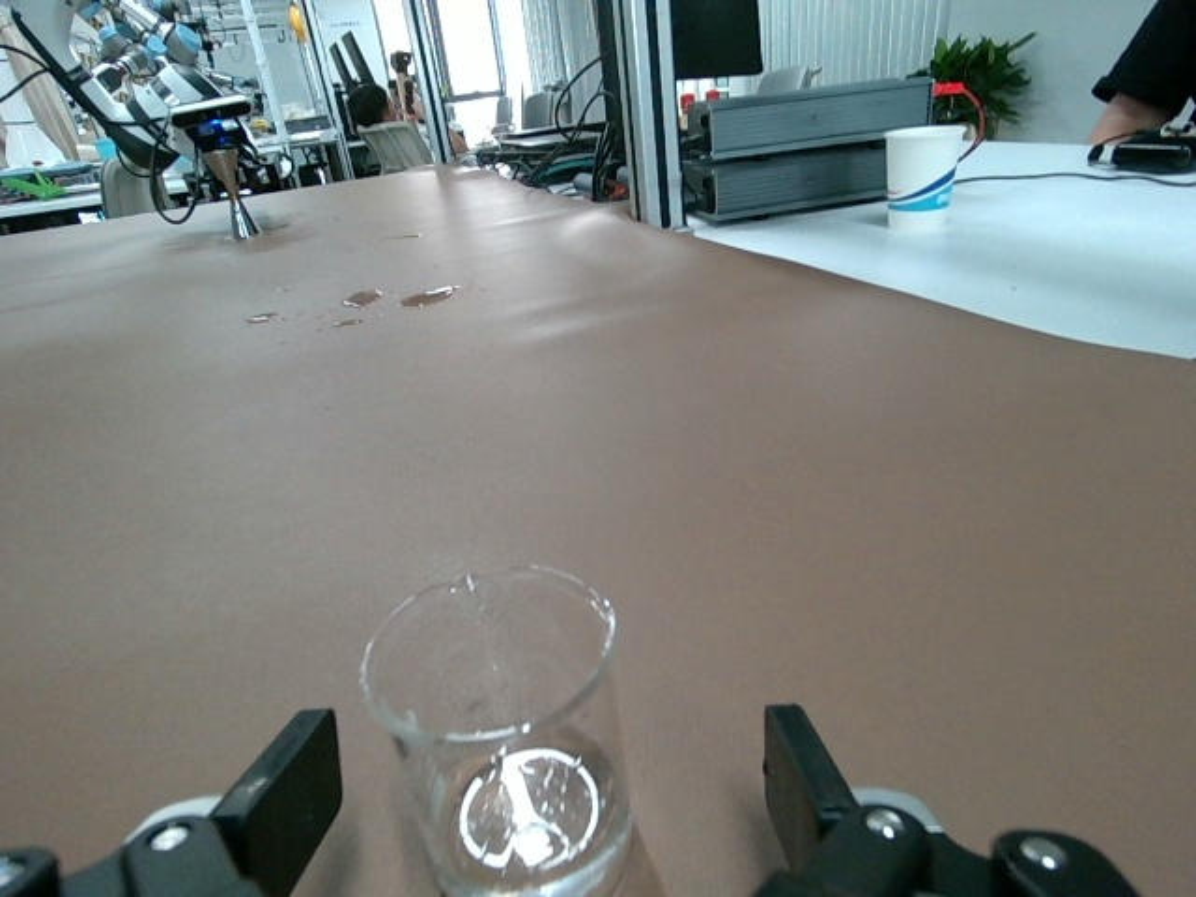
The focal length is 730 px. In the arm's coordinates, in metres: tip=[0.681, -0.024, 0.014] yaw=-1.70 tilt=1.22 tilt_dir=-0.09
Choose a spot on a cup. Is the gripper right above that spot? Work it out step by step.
Cup: pixel (488, 683)
Spot straight below the gripper: (563, 764)
Offset right in the image ≈ -0.023 m
Offset up in the image ≈ 0.031 m
Image right, in the arm's axes = (cos(yaw), sin(yaw)) = (cos(-1.70), sin(-1.70)) = (-0.129, -0.992)
Image up, in the arm's axes = (-sin(yaw), cos(yaw)) = (0.992, -0.129)
Move = offset right * image right + offset up * image up = -0.023 * (-0.129, -0.992) + 0.031 * (0.992, -0.129) = (0.034, 0.019) m
New position = tip + move = (0.681, -0.024) + (0.034, 0.019) = (0.715, -0.005) m
Distance to move = sqrt(0.034^2 + 0.019^2) = 0.039 m
Lined up (within 0.02 m)? 0.039 >= 0.02, so no
